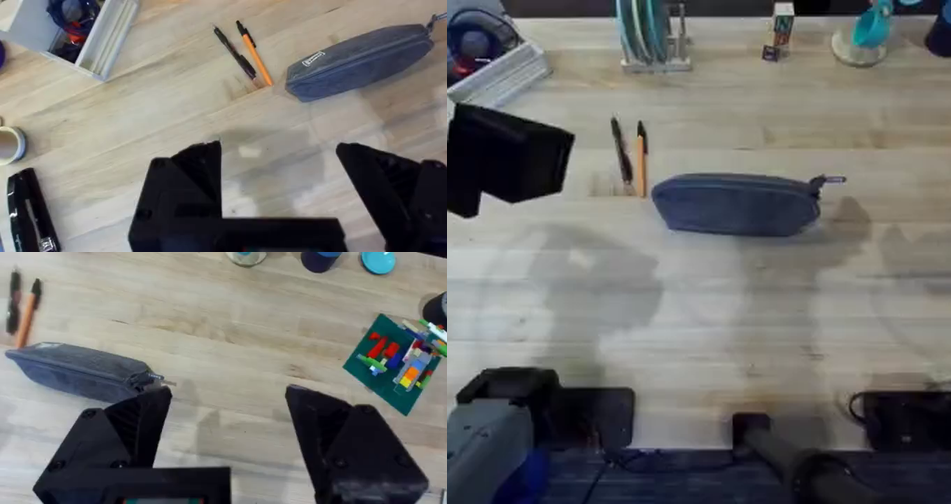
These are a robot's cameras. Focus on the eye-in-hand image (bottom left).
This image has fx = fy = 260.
Input: To pick up the bag @ [80, 372], how wide is it across? Measure in cm. Digits only.
Output: 8.3
